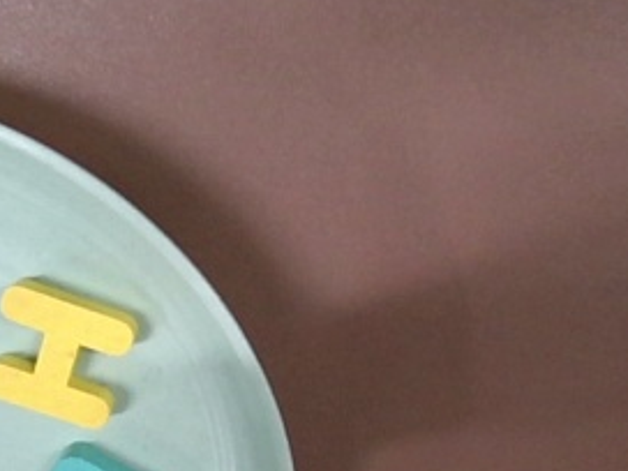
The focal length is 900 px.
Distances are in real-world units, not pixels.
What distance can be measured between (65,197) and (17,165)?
0.012 metres

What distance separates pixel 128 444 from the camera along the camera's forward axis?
0.221 metres

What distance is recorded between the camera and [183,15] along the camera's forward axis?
20.2cm

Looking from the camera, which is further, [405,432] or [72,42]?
[405,432]

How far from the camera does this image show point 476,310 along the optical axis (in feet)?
0.713

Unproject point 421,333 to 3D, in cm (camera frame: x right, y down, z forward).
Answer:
(2.6, 2.4, 21.9)

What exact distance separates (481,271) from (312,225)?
1.64 inches

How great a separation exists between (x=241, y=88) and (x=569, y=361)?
0.103 meters

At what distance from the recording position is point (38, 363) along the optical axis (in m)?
0.209

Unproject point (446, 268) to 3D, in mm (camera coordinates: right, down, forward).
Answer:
(32, 8, 215)

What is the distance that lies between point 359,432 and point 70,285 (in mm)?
81

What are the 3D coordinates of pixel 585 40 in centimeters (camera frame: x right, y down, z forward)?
(5.9, -4.2, 20.2)

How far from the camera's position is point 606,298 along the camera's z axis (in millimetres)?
216

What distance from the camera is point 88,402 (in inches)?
8.28

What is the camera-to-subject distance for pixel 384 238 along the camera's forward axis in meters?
0.213

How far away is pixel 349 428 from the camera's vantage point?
8.86 inches

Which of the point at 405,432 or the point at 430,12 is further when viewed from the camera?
the point at 405,432

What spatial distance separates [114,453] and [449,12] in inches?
5.19

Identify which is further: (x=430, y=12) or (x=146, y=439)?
(x=146, y=439)

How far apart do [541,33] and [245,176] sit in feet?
0.236

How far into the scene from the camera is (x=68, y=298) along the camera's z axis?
20.8 centimetres
